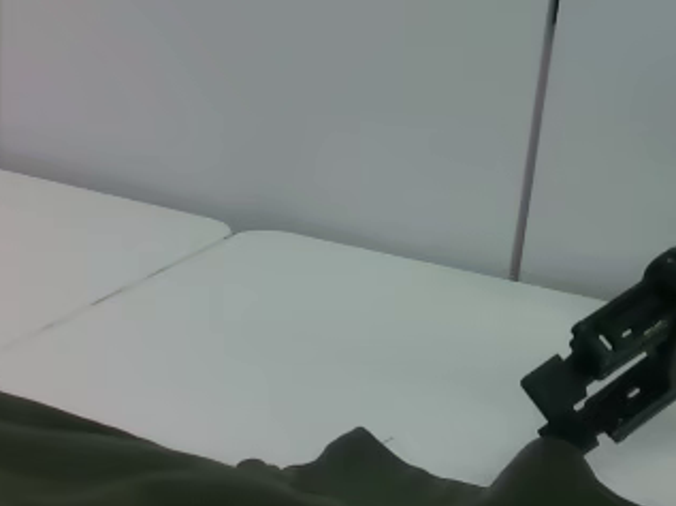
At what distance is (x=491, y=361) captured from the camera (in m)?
0.671

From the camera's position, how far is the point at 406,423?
58.7 centimetres

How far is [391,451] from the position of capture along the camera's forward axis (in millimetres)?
547

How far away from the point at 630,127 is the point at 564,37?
67 millimetres

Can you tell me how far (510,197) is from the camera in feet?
2.643

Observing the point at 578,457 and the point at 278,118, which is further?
the point at 278,118

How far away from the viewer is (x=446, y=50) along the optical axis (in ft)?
2.610

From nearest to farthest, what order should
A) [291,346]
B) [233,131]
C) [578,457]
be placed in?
[578,457], [291,346], [233,131]

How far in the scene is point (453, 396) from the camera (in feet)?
2.051

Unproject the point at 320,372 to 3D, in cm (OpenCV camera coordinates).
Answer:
(-0.8, 5.8, 63.4)

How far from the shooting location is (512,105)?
790 millimetres

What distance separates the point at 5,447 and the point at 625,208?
0.417m

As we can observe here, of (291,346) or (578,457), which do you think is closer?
(578,457)

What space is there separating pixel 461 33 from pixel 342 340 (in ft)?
0.736

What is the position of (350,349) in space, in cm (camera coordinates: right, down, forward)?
(0.7, 5.0, 67.0)

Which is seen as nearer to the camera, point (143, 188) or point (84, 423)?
point (84, 423)

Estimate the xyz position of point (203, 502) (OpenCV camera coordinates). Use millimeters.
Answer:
(-48, 89, 472)

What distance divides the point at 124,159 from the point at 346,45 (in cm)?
18.2

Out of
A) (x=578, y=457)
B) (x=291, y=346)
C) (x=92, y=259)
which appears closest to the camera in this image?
(x=578, y=457)

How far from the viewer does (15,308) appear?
2.208 ft

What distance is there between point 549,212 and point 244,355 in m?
0.247

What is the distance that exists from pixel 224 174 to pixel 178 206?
0.043 m

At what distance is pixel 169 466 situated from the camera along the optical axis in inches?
19.28
